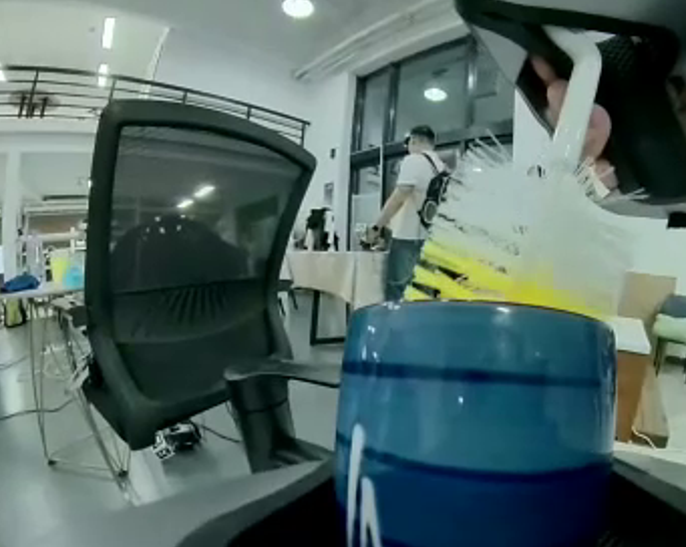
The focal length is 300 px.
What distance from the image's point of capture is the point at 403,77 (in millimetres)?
4974

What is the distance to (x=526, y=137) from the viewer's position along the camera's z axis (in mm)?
3198

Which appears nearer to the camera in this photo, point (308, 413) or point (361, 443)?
point (361, 443)

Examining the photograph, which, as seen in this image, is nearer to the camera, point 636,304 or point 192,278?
point 192,278

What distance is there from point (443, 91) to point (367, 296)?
4128mm

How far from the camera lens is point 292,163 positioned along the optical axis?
28.85 inches

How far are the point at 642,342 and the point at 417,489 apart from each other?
1182mm

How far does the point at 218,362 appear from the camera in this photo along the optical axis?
0.705 meters

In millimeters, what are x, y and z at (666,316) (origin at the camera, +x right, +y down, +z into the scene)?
(3060, 331, 1803)

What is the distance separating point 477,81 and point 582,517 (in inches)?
206.42

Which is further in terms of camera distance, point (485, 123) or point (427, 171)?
point (485, 123)

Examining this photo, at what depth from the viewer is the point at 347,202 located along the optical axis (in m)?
5.560

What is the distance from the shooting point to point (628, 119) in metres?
0.081

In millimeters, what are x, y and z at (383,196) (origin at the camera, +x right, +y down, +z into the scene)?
(614, -1278, 5024)

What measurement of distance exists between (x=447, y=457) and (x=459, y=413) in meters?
0.012

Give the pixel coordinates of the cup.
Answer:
[473, 483]

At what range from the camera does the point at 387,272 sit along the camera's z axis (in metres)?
2.022

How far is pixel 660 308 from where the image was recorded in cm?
193.3
